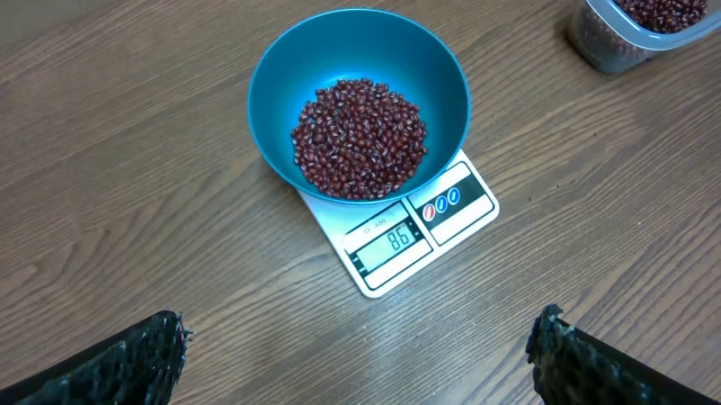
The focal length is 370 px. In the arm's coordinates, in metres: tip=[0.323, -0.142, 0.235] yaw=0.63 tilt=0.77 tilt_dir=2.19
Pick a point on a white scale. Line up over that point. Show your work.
White scale: at (389, 236)
Where the gripper would land: (354, 326)
Error right in the image ≈ 0.030 m
Error up in the image ≈ 0.078 m
Image right, in the arm's axes = (cos(yaw), sin(yaw)) = (cos(0.63), sin(0.63)) = (0.808, 0.589)
Image up, in the arm's axes = (-sin(yaw), cos(yaw)) = (-0.589, 0.808)
Move = error right × image right + error up × image up = 0.030 × (0.808, 0.589) + 0.078 × (-0.589, 0.808) = (-0.022, 0.081) m
Target = tip + move = (0.323, -0.142) + (-0.022, 0.081) = (0.301, -0.061) m
Distance to move = √((-0.022)² + 0.081²) = 0.084 m
Lined up before moving (within 0.02 m)? 0.084 ≥ 0.02, so no
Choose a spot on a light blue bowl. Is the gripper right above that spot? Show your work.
Light blue bowl: at (354, 43)
Where the gripper would land: (354, 326)
Error right in the image ≈ -0.005 m
Error up in the image ≈ 0.239 m
Image right, in the arm's axes = (cos(yaw), sin(yaw)) = (cos(0.63), sin(0.63)) = (0.808, 0.589)
Image up, in the arm's axes = (-sin(yaw), cos(yaw)) = (-0.589, 0.808)
Move = error right × image right + error up × image up = -0.005 × (0.808, 0.589) + 0.239 × (-0.589, 0.808) = (-0.145, 0.190) m
Target = tip + move = (0.323, -0.142) + (-0.145, 0.190) = (0.178, 0.048) m
Distance to move = √((-0.145)² + 0.190²) = 0.239 m
Lined up (within 0.02 m)? 0.239 ≥ 0.02, so no
